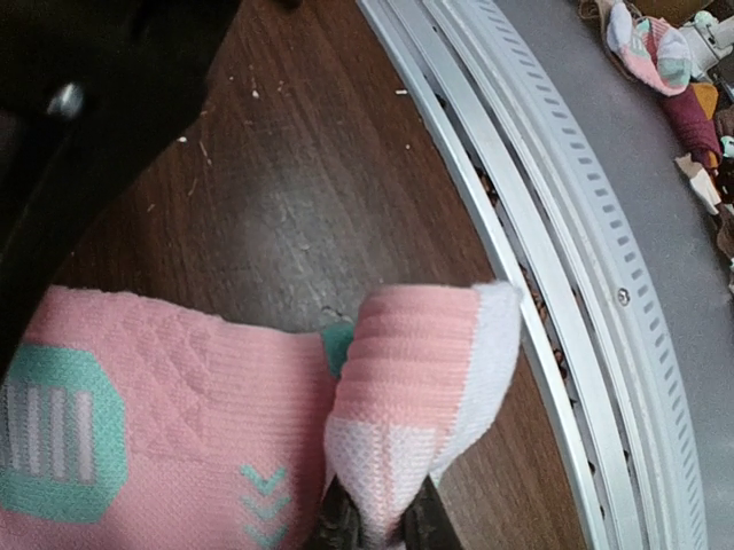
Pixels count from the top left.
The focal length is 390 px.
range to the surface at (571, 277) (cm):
17
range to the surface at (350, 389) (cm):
8
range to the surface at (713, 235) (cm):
31
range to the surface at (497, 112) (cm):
19
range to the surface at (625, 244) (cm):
20
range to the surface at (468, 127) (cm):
18
